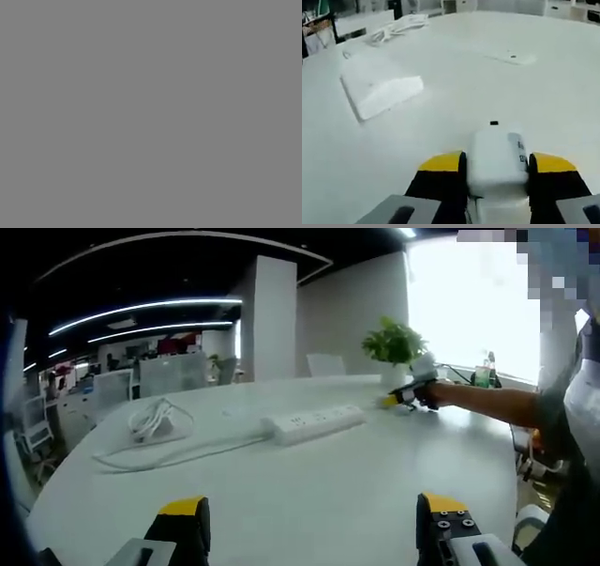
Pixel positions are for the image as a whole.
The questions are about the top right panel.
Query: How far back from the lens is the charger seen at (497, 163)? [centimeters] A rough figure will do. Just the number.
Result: 10
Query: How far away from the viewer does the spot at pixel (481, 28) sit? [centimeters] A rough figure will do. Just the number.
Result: 55
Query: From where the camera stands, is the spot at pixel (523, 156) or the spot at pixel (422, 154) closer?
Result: spot at pixel (523, 156)
